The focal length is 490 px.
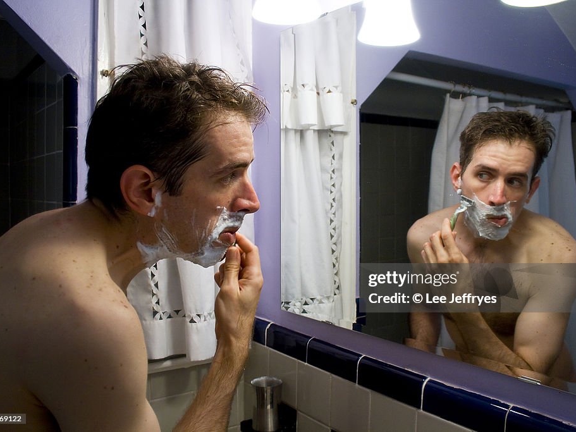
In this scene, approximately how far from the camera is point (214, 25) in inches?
52.4

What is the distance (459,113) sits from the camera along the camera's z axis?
2.72 ft

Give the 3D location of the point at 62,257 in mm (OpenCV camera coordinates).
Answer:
(-314, 58, 690)

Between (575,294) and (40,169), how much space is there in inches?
64.9

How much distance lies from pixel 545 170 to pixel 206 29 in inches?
37.2

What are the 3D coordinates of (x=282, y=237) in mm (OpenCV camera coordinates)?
(-13, 57, 1293)

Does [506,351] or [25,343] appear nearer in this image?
[25,343]

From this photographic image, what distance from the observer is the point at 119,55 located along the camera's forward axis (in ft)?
4.05

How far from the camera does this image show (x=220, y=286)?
1.05 meters

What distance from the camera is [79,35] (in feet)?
4.04

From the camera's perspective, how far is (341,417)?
1100 millimetres

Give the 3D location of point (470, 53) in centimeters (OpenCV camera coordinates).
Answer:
(30, -27, 81)

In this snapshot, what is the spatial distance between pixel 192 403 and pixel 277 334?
442 millimetres

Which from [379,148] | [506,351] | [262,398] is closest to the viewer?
[506,351]

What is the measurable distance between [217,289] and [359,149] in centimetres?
59

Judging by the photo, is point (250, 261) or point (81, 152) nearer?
point (250, 261)

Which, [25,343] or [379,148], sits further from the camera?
[379,148]

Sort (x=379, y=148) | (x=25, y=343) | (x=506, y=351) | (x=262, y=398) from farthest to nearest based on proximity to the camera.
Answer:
(x=262, y=398) > (x=379, y=148) > (x=506, y=351) > (x=25, y=343)

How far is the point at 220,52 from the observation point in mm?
1347

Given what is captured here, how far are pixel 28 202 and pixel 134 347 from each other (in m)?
1.54

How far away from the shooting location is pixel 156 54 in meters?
1.26

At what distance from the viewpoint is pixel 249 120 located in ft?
3.00

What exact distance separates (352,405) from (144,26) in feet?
3.44
